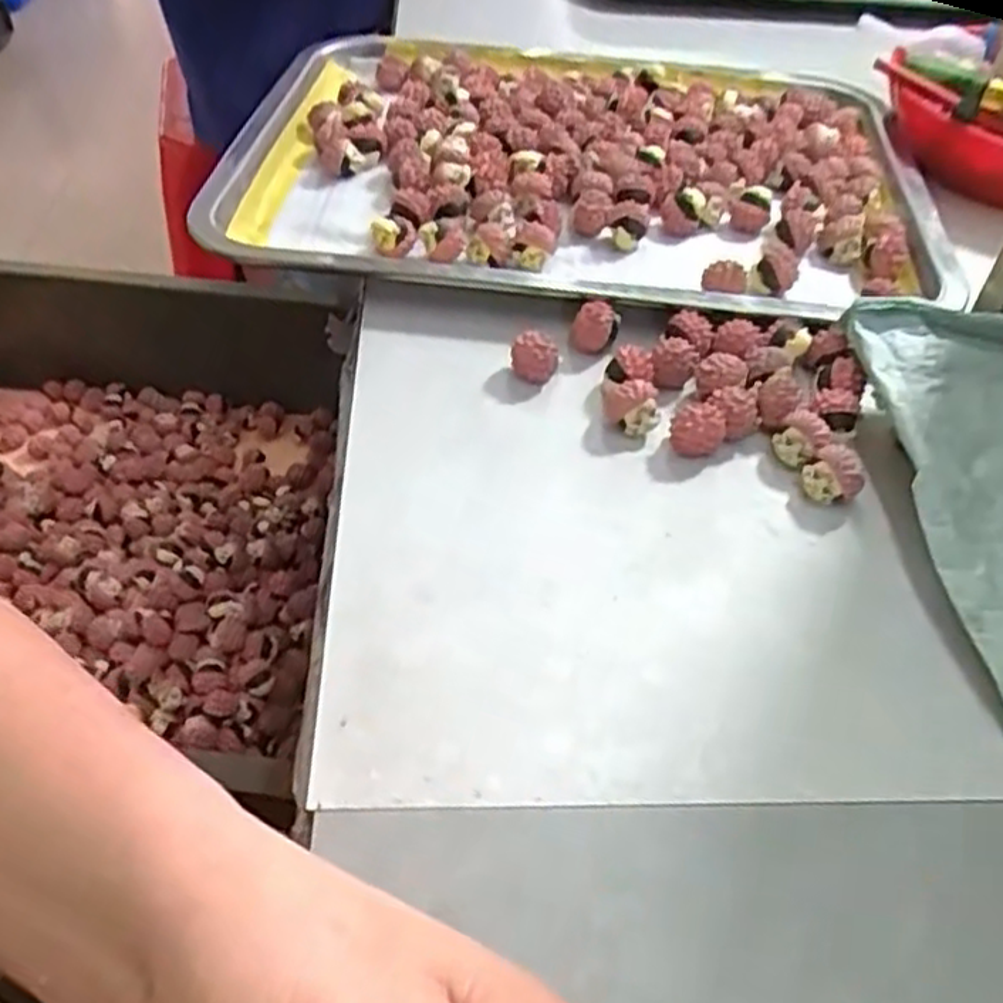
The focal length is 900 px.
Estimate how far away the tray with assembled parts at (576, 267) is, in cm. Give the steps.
Edge pixels: (188, 214), (969, 286)
Real size: about 42.7 cm
Size in pixels = sqrt((969 - 188)^2 + (286 - 214)^2) = 784 px
Distance from the camera = focal length * real size / size in pixels = 900 * 42.7 / 784 = 49.0 cm
